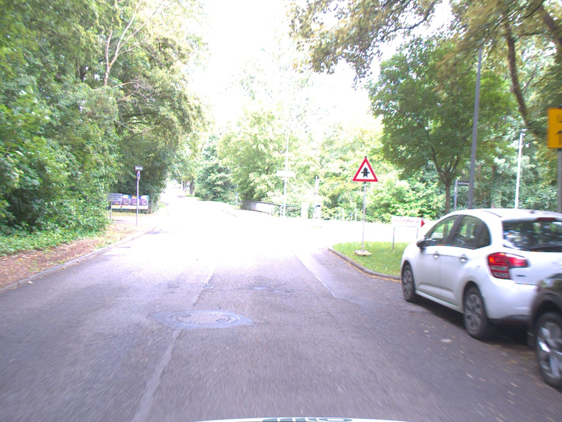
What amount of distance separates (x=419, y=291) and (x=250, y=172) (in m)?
51.2

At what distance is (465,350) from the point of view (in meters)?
6.29

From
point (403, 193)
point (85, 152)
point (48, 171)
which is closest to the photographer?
point (48, 171)

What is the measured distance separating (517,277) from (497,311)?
616mm

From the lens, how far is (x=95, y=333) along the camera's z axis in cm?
644

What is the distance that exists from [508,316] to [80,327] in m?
4.98

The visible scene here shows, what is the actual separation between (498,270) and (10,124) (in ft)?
40.4

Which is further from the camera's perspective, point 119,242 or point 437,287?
point 119,242

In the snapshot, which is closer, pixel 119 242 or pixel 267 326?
pixel 267 326

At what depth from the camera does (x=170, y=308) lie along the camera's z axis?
7.99m

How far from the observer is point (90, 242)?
1842 cm

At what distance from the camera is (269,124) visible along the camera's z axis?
58857mm

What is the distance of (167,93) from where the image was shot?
26169 millimetres

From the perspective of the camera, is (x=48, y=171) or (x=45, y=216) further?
(x=45, y=216)

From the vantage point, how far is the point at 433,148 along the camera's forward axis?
69.7 ft

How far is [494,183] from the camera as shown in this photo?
4557cm

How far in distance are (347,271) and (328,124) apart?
5903cm

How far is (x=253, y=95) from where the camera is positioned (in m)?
67.1

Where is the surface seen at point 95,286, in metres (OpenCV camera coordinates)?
(-3.30, 1.28, 10.08)

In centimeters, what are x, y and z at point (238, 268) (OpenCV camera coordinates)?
(-100, 129, 1327)

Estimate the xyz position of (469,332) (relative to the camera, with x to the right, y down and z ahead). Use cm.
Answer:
(234, 144, 708)

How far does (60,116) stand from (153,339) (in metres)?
12.3

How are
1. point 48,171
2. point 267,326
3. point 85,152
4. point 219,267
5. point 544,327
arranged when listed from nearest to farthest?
point 544,327 → point 267,326 → point 219,267 → point 48,171 → point 85,152
